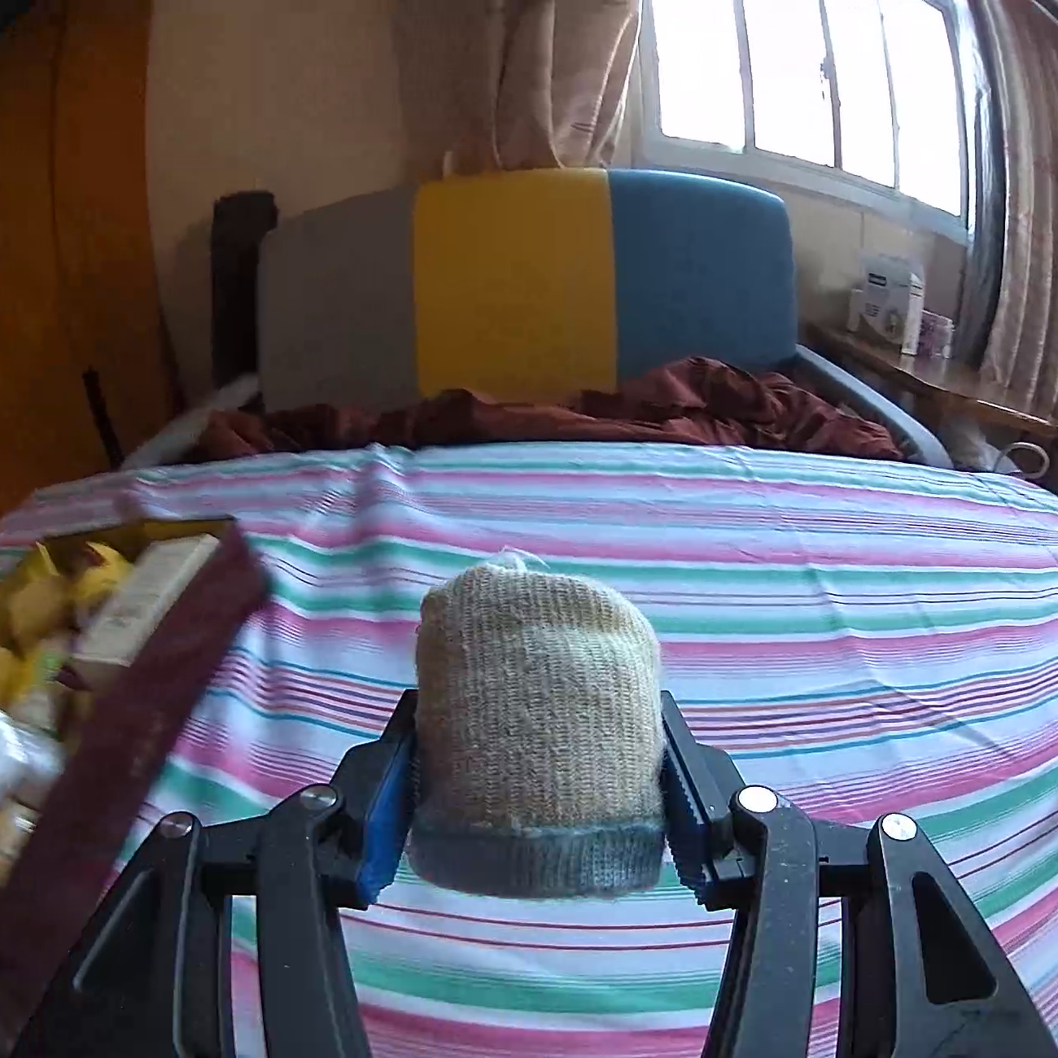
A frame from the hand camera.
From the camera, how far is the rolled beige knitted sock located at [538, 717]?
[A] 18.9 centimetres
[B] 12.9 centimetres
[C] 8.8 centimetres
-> C
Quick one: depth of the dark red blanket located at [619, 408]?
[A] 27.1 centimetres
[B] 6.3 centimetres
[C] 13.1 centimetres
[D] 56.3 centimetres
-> D
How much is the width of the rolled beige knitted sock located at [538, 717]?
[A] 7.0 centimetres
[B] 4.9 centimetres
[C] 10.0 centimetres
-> B
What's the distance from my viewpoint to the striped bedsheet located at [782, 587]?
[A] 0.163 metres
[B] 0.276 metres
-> B
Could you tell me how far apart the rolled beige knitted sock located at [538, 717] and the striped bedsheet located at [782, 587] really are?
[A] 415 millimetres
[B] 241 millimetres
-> B
